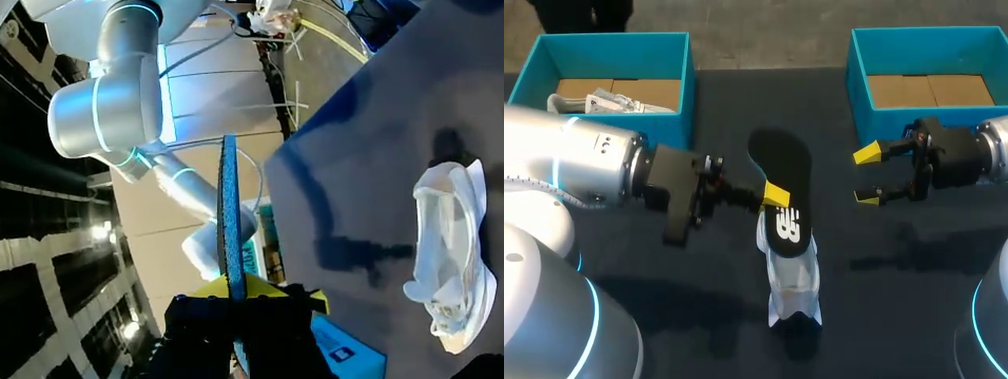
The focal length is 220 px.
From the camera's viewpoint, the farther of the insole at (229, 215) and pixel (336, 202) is pixel (336, 202).
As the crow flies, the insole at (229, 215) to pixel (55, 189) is 560.6 cm.
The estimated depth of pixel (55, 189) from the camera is 357.1 cm.
